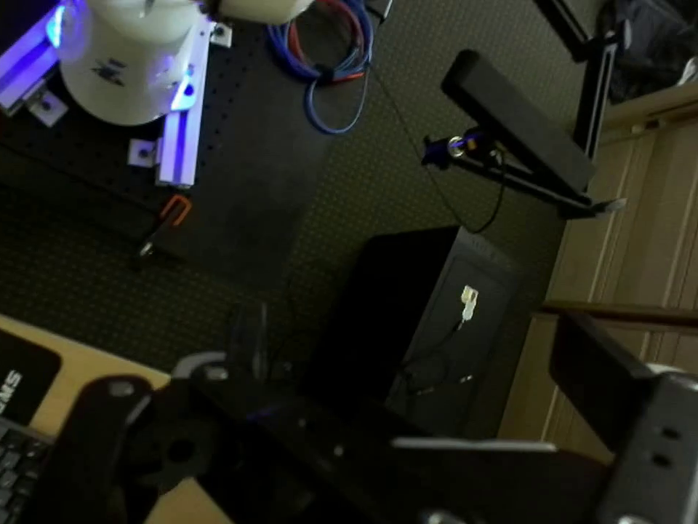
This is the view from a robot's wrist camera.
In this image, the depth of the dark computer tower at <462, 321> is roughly 1.302 m.
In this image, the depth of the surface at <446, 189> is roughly 1.841 m.
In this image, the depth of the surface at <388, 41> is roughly 1.734 m.
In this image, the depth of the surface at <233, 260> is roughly 0.765 m.
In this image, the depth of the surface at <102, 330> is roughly 1.372 m.
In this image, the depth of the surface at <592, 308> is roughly 1.793 m.
